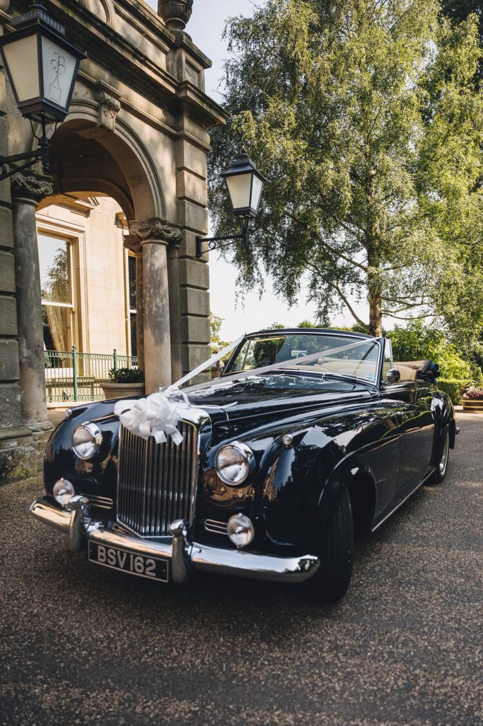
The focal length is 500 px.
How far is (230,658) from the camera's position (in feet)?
6.91

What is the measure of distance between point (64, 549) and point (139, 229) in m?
5.71

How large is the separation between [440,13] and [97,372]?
19.0 meters

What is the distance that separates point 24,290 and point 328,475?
4.46m

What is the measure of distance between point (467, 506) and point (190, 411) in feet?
9.98

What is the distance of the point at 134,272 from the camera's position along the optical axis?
14.8 meters

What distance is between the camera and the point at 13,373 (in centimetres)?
527

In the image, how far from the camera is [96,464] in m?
2.75

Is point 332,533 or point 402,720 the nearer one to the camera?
point 402,720

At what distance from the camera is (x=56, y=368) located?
11750mm

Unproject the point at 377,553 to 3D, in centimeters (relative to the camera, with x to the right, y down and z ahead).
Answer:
(88, 124, 323)

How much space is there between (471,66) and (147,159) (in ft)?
45.8

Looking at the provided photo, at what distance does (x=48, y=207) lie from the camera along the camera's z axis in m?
11.6

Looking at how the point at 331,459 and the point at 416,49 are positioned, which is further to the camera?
the point at 416,49

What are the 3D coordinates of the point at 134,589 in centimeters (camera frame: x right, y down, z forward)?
(-59, 125, 272)

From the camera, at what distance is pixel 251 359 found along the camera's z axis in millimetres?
4211

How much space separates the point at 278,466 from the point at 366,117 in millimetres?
14999

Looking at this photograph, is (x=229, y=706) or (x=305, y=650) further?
(x=305, y=650)

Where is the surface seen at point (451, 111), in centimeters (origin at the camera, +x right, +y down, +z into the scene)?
(648, -777, 1527)

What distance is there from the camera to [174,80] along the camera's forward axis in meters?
7.88

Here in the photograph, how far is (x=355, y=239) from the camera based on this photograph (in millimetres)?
15641

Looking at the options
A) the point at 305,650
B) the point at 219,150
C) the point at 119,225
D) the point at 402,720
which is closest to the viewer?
the point at 402,720

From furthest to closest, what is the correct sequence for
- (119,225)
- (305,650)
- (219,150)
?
(219,150) > (119,225) > (305,650)
